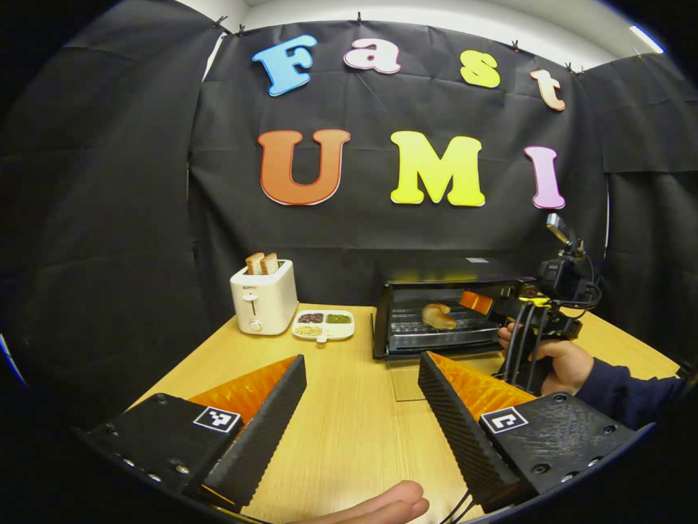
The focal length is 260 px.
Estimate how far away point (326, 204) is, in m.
0.80
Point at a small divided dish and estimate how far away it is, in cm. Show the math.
Pixel: (322, 325)
Opposite edges: (292, 326), (354, 326)
Size in pixels = 354 - 292 = 62 px
Actual size: about 14.7 cm
Distance = focal length * actual size / size in pixels = 260 * 14.7 / 62 = 61.6 cm
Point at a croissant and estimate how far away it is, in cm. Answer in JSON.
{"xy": [437, 319], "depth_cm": 47.5}
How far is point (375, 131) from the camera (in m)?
0.77
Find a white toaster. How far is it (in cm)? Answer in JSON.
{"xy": [261, 291], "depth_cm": 50.7}
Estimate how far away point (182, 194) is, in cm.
65.6
